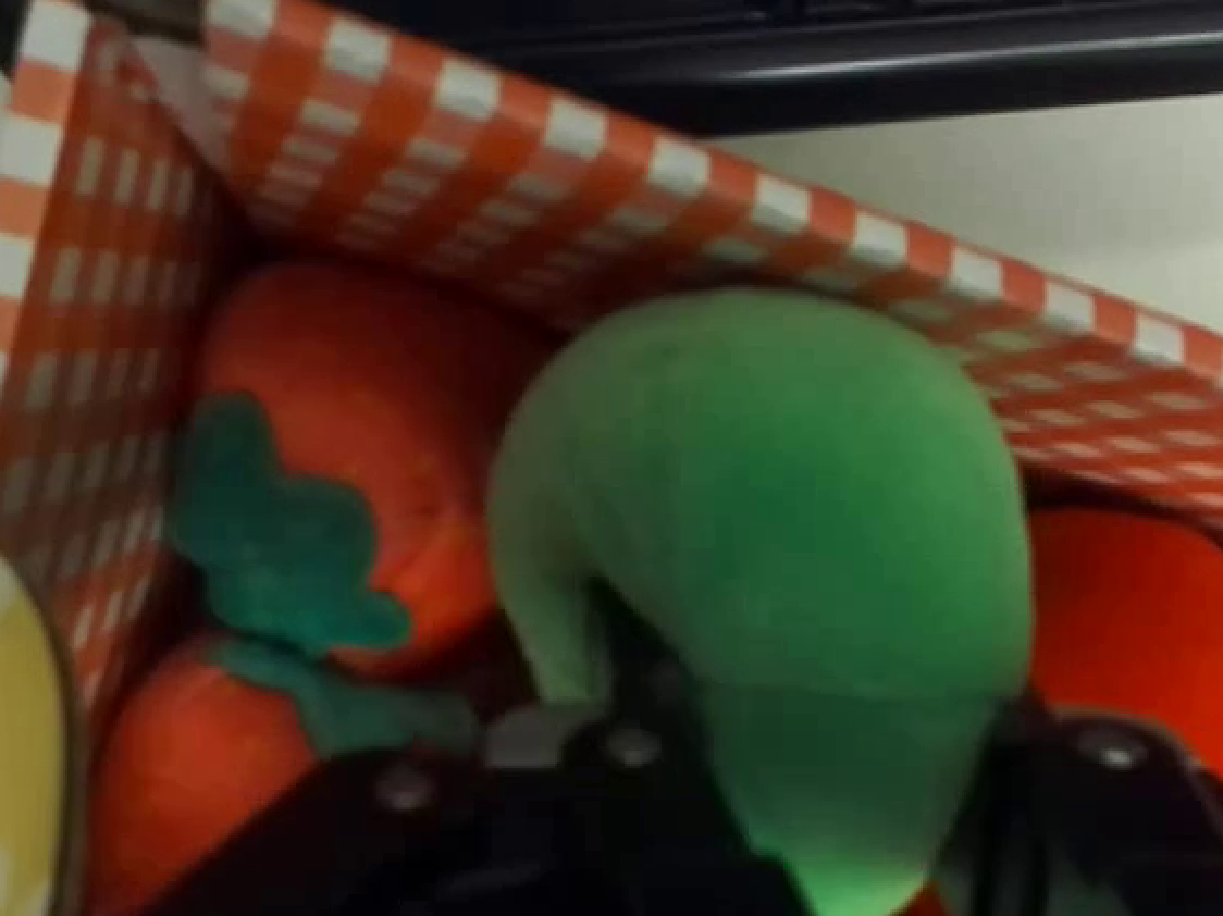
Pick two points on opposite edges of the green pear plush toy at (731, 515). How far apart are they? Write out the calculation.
Actual span ~ 5.5 cm
Endpoints: (549, 364), (987, 729)
Span in pixels = sqrt((987 - 549)**2 + (729 - 364)**2) = 570 px
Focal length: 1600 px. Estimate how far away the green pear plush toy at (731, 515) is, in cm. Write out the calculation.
Depth = focal length * actual span / span in pixels = 1600 * 5.5 / 570 = 15.4 cm
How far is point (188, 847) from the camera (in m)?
0.20
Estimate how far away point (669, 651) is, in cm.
14.5
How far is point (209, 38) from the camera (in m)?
0.14
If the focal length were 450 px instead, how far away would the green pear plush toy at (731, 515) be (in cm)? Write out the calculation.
Depth = focal length * actual span / span in pixels = 450 * 5.5 / 570 = 4.3 cm
